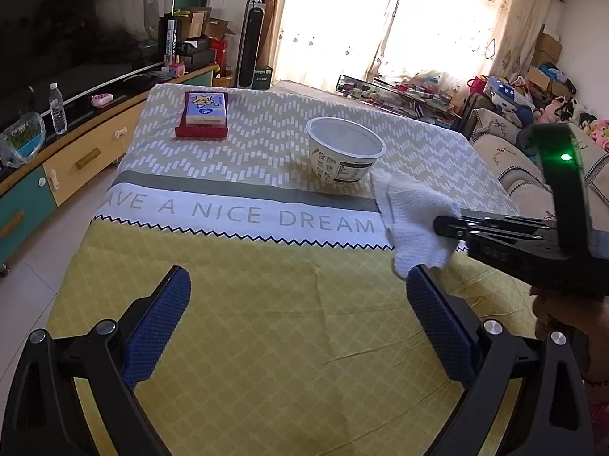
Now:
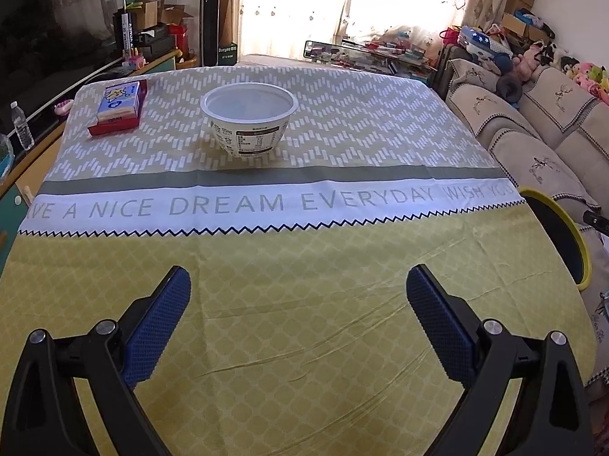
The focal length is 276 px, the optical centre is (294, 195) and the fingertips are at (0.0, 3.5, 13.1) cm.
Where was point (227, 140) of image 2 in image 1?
[328, 167]
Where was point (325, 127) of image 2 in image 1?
[393, 167]
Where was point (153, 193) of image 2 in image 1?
[258, 203]
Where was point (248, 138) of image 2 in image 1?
[348, 169]
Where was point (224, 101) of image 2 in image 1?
[327, 132]
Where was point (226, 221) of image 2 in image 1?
[331, 237]
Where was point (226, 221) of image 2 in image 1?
[330, 236]
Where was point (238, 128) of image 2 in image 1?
[342, 159]
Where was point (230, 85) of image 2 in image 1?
[324, 118]
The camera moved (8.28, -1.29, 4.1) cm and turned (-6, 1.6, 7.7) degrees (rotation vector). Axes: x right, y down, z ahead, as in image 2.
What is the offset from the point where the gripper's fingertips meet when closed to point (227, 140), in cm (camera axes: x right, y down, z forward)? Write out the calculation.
Same point in image 1: (328, 167)
Lens distortion: small
Corrected for the turn = (328, 167) rotated by (6, -1.6, -7.7) degrees = (315, 134)
Parallax in x = 315 − 227 = 88 px
Pixels from centre = 315 − 294 = 21 px
Depth = (focal length × move right − pixels from centre × move ahead) ÷ parallax = (276 × 8.28 − 21 × 4.1) ÷ 88 = (2285.28 − 86.1) ÷ 88 = 2199.18 ÷ 88 = 25.0 cm
Right of the camera ≈ -6.3 cm
Down from the camera ≈ -5.2 cm
From the fingertips = (right, down, depth) − fingertips = (-6.3, -5.2, 25.0) − (0.0, 3.5, 13.1) = (-6.3, -8.7, 11.9) cm
Would closing now pinch that exact spot? no
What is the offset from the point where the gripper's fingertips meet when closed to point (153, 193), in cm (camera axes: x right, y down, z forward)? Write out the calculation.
Same point in image 1: (258, 203)
Lens distortion: too large to triangulate
Depth ≈ 22.1 cm
Right of the camera ≈ -12.5 cm
Down from the camera ≈ -0.2 cm
From the fingertips = (right, down, depth) − fingertips = (-12.5, -0.2, 22.1) − (0.0, 3.5, 13.1) = (-12.5, -3.7, 9.0) cm
Would closing now pinch that exact spot? no
